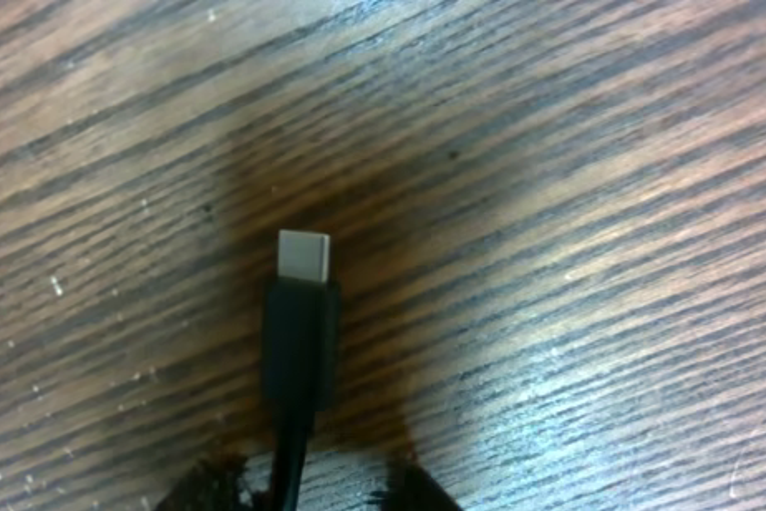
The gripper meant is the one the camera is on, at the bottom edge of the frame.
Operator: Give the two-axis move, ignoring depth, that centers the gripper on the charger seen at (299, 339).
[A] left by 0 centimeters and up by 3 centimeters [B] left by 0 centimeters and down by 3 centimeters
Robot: A
